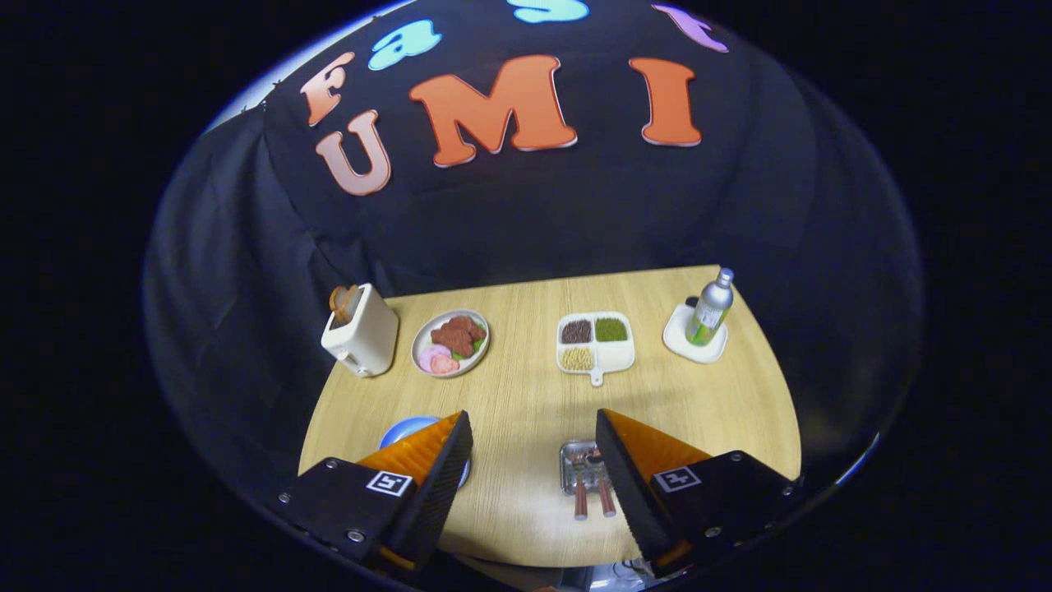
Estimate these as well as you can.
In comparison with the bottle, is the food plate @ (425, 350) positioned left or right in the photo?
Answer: Left
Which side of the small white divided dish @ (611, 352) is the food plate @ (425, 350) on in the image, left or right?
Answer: Left
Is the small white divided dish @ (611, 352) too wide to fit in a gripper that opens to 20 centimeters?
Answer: Nope
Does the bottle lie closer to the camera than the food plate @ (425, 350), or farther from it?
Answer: Closer
